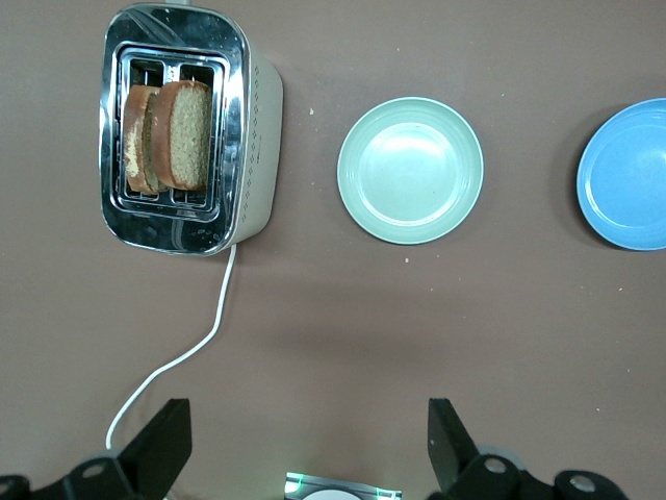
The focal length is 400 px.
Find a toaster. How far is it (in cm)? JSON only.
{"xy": [158, 44], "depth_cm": 39.5}
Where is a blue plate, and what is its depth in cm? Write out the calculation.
Position in the image: (620, 186)
Endpoints: (621, 111), (621, 246)
Size in the image = 246 - 111 = 135 px
Real size ~ 17.9 cm
Depth = focal length * real size / size in the image = 400 * 17.9 / 135 = 53.0 cm
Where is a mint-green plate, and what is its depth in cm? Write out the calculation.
Position in the image: (410, 161)
Endpoints: (358, 223), (462, 118)
Size in the image = sqrt((462 - 358)**2 + (223 - 118)**2) = 148 px
Real size ~ 19.8 cm
Depth = focal length * real size / size in the image = 400 * 19.8 / 148 = 53.5 cm
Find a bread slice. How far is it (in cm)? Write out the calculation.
Position in the image: (181, 117)
Endpoints: (179, 188), (183, 81)
Size in the image = sqrt((183 - 179)**2 + (188 - 81)**2) = 107 px
Real size ~ 10.2 cm
Depth = focal length * real size / size in the image = 400 * 10.2 / 107 = 38.1 cm
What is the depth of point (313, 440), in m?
0.667
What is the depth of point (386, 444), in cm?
65.8
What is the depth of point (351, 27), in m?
0.545
